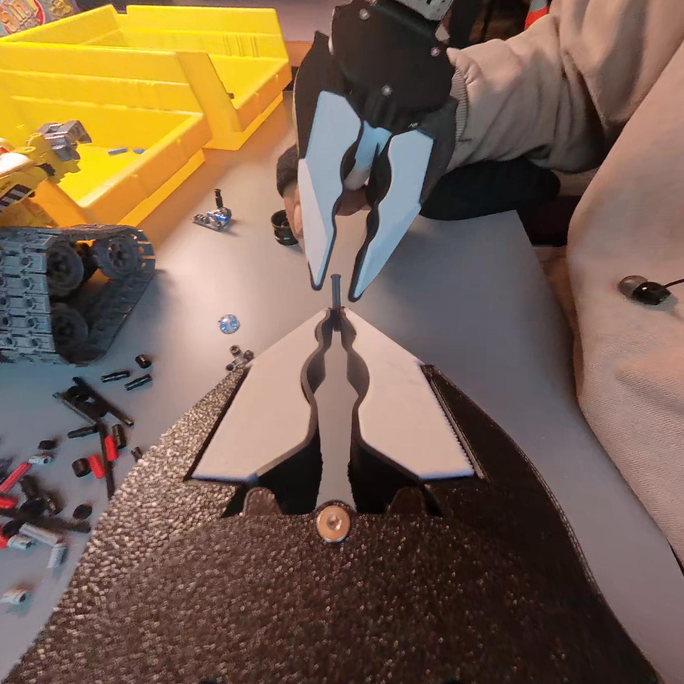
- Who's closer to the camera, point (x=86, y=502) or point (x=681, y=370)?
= point (x=681, y=370)
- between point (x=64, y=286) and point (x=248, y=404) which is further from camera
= point (x=64, y=286)
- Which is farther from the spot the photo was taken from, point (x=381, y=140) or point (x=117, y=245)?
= point (x=117, y=245)
